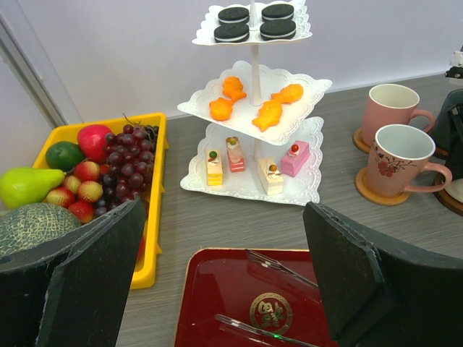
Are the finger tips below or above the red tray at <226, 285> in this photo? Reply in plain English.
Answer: The finger tips appear above the red tray at <226, 285> in the photo.
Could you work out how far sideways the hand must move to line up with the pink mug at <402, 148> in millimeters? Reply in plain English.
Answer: Estimate: 279 millimeters to the right.
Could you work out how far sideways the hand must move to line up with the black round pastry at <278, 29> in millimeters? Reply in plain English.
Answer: Estimate: 64 millimeters to the right.
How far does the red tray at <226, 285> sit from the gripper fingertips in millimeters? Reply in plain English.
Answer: I estimate 289 millimeters.
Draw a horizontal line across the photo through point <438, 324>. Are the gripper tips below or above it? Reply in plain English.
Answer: The gripper tips appear above point <438, 324> in the photo.
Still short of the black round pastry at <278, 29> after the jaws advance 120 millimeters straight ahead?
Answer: yes
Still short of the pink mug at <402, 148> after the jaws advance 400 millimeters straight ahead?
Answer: no
